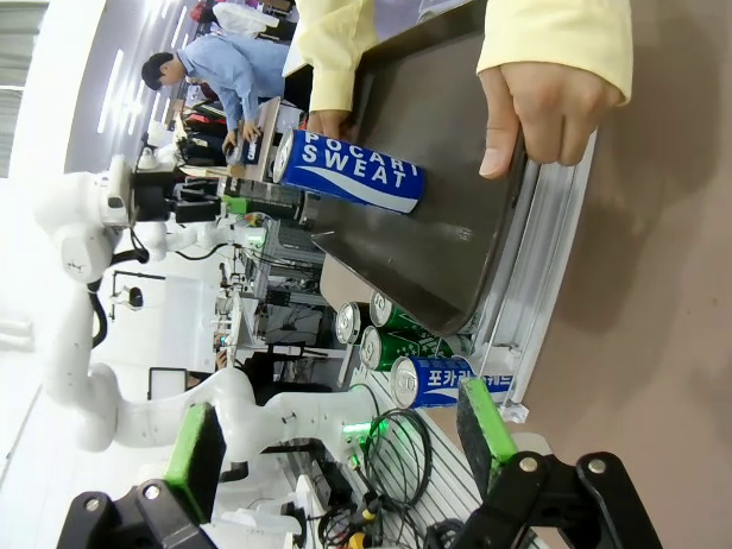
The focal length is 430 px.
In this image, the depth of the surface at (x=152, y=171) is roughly 22.0 in.
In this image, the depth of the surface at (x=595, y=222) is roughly 15.5 in.
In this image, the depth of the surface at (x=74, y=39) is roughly 119.1 in.
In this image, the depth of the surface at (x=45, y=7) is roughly 110.5 in.
